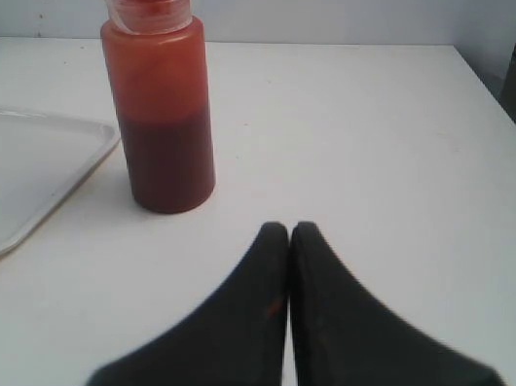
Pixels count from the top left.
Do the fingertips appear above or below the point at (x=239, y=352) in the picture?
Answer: The fingertips appear above the point at (x=239, y=352) in the picture.
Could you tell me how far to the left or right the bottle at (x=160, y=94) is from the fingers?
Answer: Close to 8.1 centimetres left.
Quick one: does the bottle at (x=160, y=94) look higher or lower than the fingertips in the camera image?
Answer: In the camera image, the bottle at (x=160, y=94) appears higher than the fingertips.
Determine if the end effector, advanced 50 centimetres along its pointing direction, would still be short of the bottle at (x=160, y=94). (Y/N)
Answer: N
